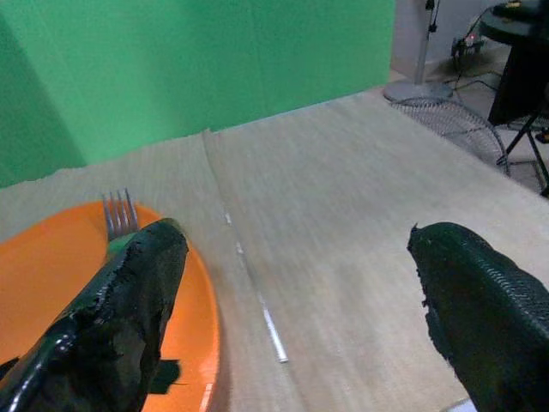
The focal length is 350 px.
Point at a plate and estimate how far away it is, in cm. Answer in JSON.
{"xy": [50, 261], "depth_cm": 26.1}
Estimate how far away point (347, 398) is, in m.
0.173
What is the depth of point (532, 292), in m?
0.064
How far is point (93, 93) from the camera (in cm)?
34.8
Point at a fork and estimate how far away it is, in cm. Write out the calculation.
Location: (121, 215)
Edges: (106, 225), (137, 222)
Apparent span = √((137 − 106)² + (225 − 222)²) = 31 px
Physical span ≈ 2.2 cm
Depth = focal length × physical span / apparent span = 350 × 2.2 / 31 = 24.8 cm
